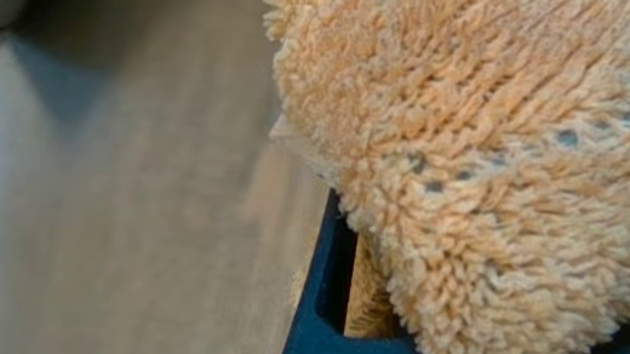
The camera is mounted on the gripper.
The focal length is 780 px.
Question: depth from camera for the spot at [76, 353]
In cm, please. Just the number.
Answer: 41

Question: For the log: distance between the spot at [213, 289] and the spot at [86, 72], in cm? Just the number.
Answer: 14

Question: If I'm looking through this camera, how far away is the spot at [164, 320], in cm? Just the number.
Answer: 34

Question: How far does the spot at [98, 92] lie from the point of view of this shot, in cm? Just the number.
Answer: 38

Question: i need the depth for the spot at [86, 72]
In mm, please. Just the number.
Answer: 393

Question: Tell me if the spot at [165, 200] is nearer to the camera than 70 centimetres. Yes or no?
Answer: yes

